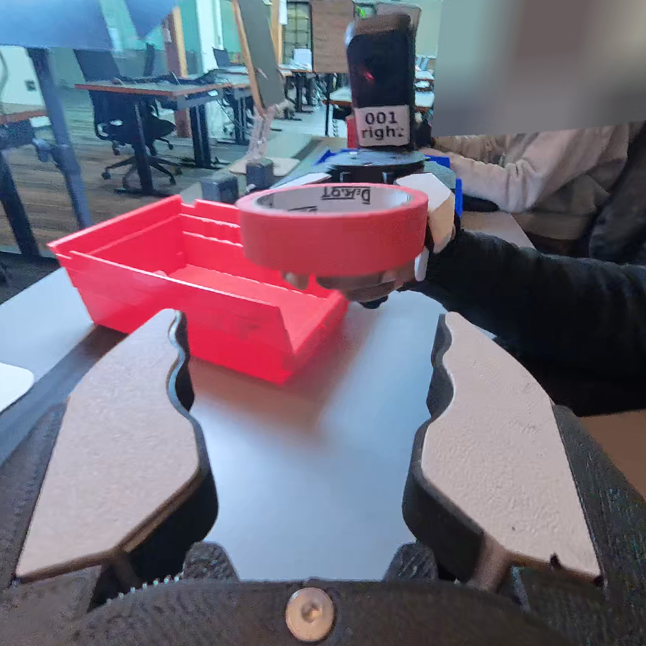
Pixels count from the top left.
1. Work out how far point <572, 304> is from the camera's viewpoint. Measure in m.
0.384 m.
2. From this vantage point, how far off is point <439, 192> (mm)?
238 mm.
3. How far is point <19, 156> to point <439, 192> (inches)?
205.6 in.
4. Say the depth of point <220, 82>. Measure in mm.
3486 mm.
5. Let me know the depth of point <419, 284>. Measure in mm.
387 mm.
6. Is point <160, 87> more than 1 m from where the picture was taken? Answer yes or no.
Yes.
